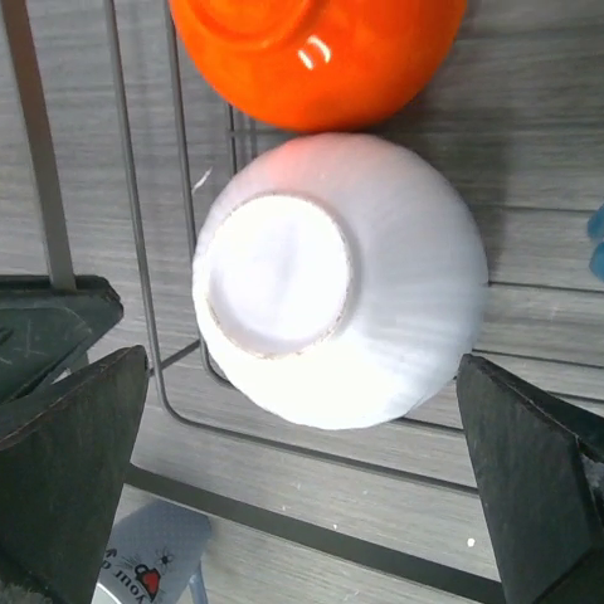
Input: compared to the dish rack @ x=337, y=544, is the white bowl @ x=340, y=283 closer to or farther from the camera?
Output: closer
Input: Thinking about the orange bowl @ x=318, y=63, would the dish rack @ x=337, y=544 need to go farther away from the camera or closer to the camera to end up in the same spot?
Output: closer
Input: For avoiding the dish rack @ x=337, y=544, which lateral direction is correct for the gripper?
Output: left
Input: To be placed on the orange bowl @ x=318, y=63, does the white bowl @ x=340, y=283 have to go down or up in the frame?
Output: up
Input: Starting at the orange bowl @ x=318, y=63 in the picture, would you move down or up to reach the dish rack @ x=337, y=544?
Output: down
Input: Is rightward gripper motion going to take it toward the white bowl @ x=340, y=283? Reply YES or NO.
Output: YES
